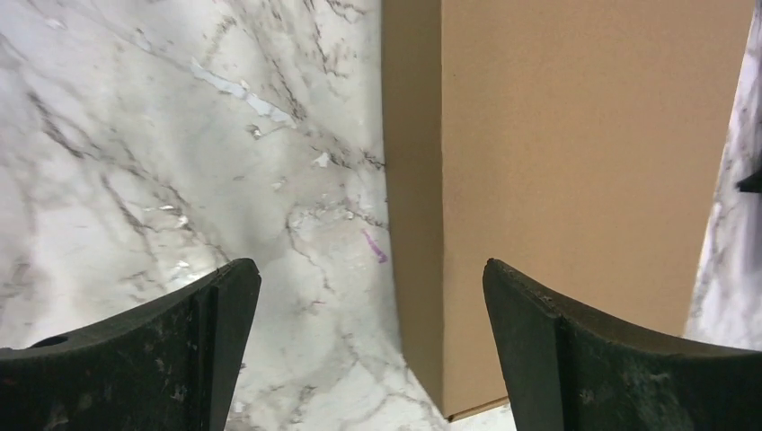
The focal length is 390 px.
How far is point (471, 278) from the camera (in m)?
0.185
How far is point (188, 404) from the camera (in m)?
0.096
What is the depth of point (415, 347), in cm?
23.2
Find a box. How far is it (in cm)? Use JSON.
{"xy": [559, 99], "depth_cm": 17.5}
